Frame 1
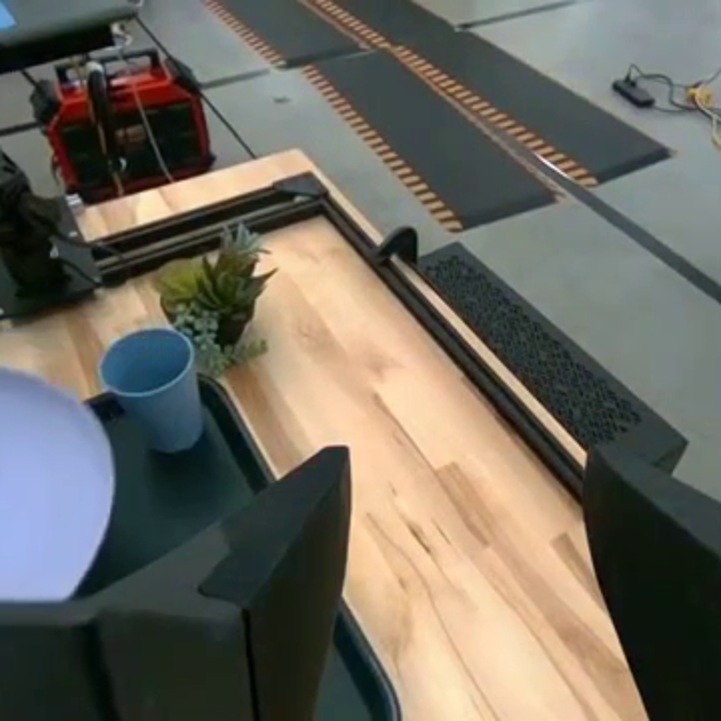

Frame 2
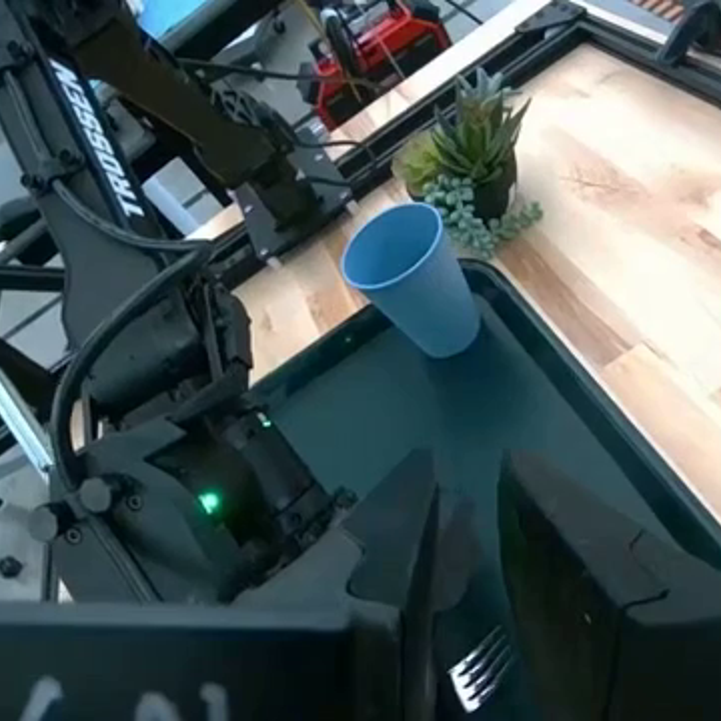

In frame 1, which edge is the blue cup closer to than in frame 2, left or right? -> Left
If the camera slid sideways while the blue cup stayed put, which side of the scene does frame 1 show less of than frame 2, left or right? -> Left
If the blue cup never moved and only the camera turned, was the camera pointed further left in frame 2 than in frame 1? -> Yes
